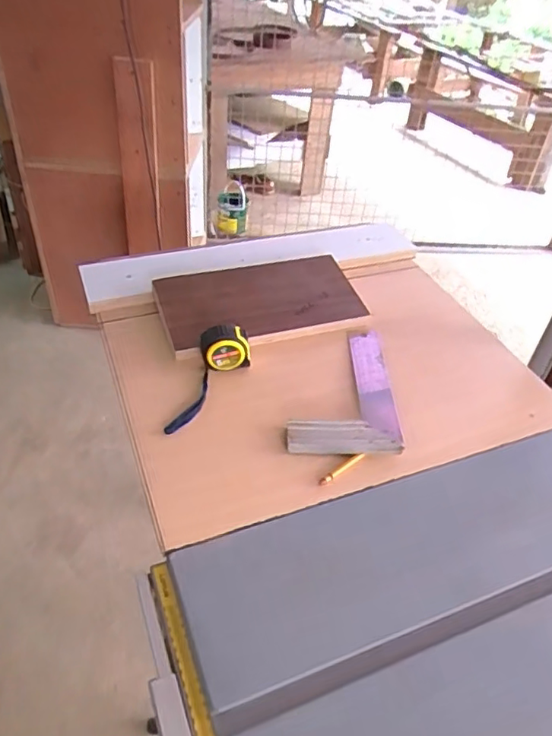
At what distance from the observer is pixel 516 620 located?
524 mm

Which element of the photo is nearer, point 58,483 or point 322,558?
point 322,558

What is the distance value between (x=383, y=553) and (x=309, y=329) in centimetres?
35.3

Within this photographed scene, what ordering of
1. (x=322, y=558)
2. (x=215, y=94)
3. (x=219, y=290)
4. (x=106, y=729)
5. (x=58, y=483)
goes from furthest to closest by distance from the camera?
1. (x=215, y=94)
2. (x=58, y=483)
3. (x=106, y=729)
4. (x=219, y=290)
5. (x=322, y=558)

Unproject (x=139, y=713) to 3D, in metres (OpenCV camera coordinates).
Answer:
(-0.293, 0.743, 1.192)

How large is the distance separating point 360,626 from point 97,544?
3.792 feet

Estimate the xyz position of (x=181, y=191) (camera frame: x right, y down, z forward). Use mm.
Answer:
(-296, -550, 1733)

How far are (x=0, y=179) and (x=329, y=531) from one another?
2.415 metres

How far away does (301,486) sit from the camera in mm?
615

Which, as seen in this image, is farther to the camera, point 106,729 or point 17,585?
point 17,585

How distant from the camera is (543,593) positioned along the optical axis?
547 mm

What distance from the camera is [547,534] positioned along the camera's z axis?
1.963 feet

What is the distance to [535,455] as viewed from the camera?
68.0cm

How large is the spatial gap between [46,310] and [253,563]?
1903 mm

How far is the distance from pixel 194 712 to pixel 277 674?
7.5 cm

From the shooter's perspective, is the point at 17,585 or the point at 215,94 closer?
the point at 17,585

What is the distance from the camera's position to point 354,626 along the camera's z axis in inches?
20.11

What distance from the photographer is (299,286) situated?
85.8cm

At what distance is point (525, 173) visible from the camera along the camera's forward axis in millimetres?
2579

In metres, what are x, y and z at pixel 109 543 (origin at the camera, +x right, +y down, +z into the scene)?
(-0.451, 0.474, 1.498)

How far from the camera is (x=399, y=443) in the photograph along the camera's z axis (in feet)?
2.116

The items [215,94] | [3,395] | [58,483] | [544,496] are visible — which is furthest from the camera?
[215,94]

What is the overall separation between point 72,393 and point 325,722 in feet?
5.213
